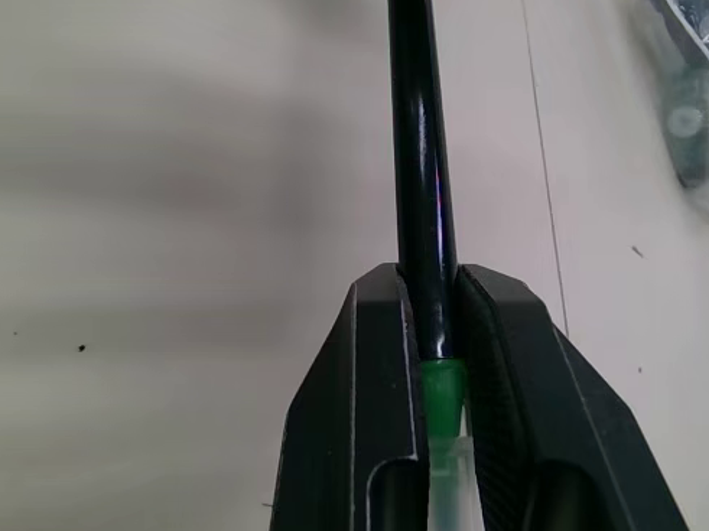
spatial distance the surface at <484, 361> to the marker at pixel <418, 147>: 43 mm
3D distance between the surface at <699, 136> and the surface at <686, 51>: 65 mm
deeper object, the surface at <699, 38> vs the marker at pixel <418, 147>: the surface at <699, 38>
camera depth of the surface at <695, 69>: 418 mm
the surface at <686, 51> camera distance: 419 mm
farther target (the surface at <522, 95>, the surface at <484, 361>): the surface at <522, 95>
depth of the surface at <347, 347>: 71 mm
